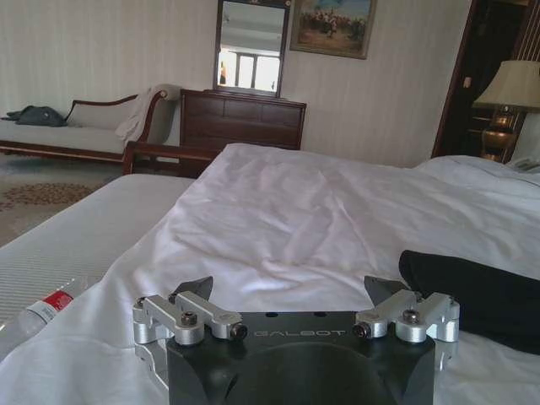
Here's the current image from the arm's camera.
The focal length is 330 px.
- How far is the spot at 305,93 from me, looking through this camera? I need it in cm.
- 352.0 centimeters
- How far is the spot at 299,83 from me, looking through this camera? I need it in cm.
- 348.8 centimeters
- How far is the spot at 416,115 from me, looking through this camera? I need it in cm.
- 362.8 centimeters
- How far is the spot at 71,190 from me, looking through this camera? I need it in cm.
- 266.9 centimeters
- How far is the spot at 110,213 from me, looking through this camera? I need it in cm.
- 111.0 centimeters
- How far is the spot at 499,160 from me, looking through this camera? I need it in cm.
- 246.4 centimeters
